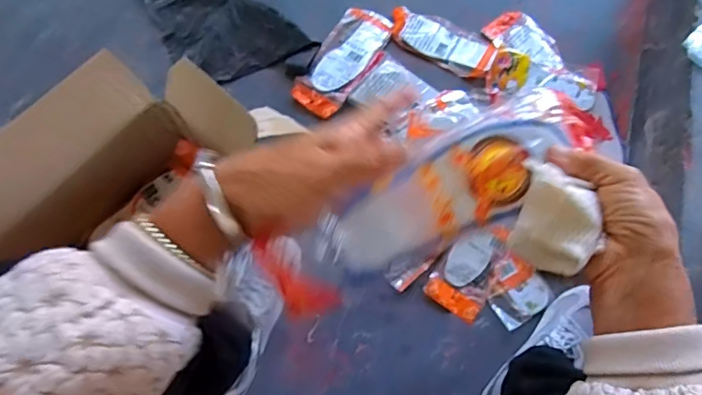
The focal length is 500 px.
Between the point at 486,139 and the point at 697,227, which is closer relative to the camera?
the point at 486,139

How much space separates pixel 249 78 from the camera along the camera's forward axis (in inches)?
34.64

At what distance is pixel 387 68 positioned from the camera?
86.1cm

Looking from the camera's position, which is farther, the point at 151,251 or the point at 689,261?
the point at 689,261

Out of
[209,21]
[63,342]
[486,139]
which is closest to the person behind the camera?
[63,342]

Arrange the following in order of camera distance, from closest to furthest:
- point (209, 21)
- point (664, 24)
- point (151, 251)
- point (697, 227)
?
point (151, 251), point (697, 227), point (664, 24), point (209, 21)

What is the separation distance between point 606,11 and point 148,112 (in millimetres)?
838

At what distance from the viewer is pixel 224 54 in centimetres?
88.8

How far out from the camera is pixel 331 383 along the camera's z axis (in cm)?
74.0

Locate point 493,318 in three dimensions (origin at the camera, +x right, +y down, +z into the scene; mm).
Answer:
(218, 182, 742)

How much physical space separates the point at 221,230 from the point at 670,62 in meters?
0.74

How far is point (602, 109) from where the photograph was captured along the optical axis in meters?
0.82

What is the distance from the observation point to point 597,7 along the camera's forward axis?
0.93 m

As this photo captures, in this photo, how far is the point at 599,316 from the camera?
29.3 centimetres

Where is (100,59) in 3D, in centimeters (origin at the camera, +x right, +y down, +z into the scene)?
(-27.5, -15.7, 61.0)

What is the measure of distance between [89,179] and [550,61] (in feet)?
2.40

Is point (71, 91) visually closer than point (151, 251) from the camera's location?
No

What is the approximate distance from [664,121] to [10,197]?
2.791ft

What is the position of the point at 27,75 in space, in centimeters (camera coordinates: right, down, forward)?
(-51.2, -20.1, 89.7)

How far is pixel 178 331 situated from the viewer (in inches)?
11.65

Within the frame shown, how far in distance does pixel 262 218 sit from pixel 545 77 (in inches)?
27.41

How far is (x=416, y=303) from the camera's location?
2.491ft

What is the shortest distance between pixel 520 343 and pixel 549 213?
1.568 feet
